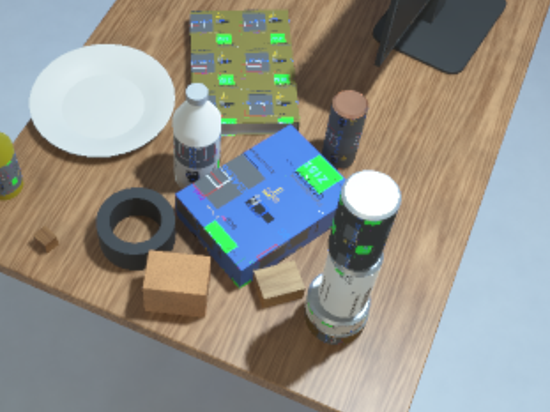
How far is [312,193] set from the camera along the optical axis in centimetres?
126.0

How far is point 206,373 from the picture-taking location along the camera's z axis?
1873 millimetres

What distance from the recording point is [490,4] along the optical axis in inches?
61.61

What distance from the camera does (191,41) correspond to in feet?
4.72

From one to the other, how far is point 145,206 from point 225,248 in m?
0.15

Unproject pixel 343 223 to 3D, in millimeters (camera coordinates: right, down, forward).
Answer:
(75, 20, 970)

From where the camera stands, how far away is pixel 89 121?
1366mm

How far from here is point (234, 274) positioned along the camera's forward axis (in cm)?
121.4

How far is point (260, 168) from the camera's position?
127.7cm

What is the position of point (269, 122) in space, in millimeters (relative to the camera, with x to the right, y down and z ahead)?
(-11, -131, 1357)

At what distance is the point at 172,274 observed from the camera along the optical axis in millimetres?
1152

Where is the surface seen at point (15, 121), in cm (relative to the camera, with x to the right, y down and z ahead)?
(-68.8, -22.4, 220.7)

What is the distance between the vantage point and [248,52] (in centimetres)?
143.5

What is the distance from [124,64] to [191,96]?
316 mm
